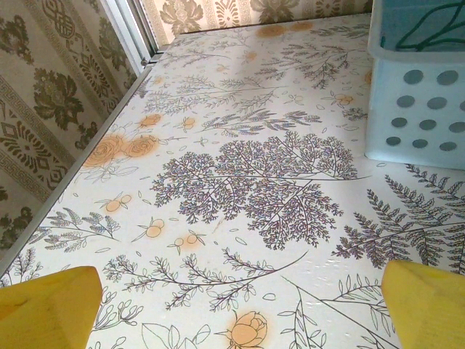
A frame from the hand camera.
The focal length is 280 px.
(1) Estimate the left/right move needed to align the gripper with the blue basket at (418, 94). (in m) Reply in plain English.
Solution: Probably 0.095 metres to the right.
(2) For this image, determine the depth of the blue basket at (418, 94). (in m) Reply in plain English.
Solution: It's roughly 0.148 metres from the lens.
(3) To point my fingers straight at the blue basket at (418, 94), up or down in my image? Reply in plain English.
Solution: Up in the wrist-cam view.
